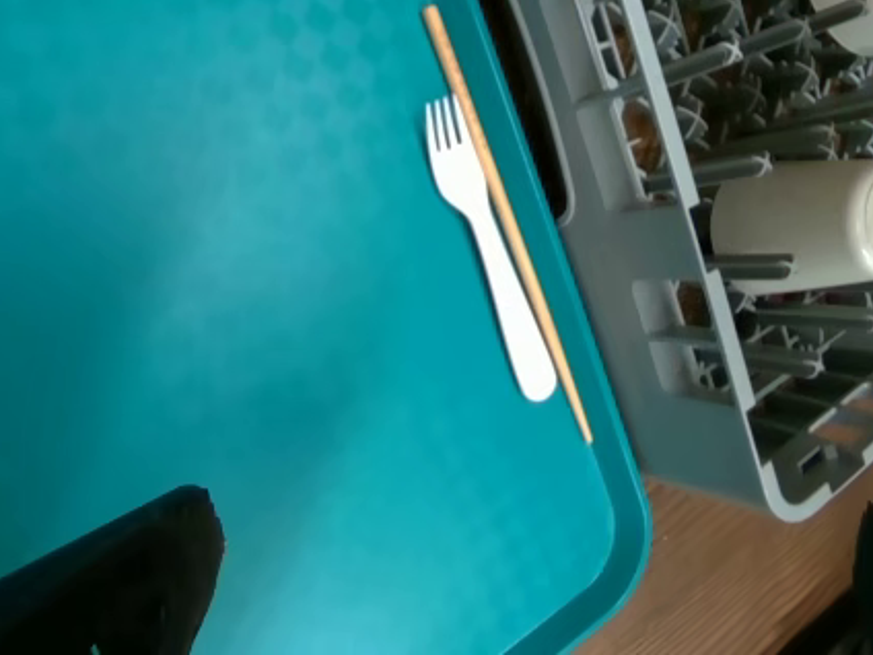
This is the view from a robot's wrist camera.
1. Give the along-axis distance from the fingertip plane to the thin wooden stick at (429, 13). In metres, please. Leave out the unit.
0.27
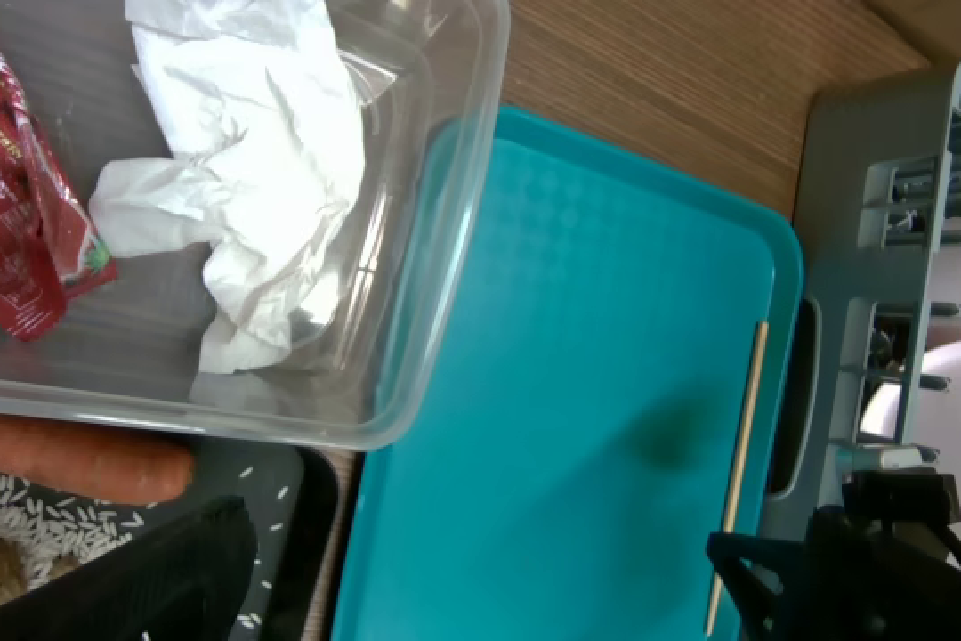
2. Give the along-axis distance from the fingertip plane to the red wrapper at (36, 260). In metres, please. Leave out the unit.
0.13
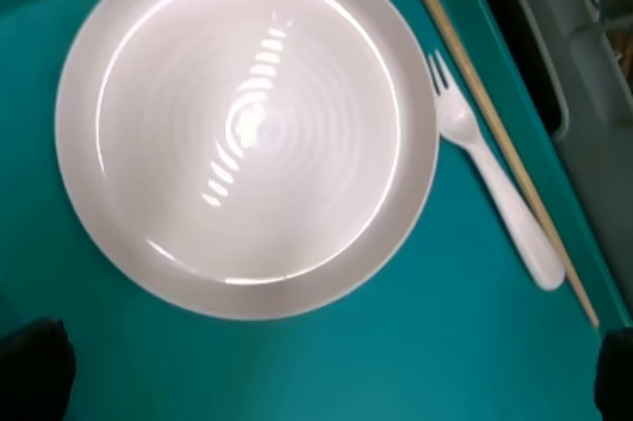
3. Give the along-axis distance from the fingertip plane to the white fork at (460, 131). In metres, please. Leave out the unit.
0.22
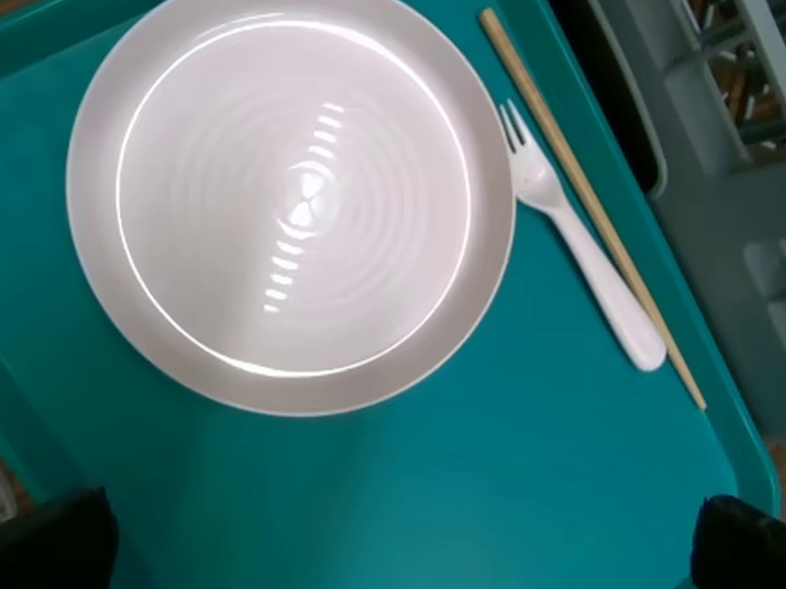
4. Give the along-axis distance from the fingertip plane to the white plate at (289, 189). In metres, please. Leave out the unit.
0.19
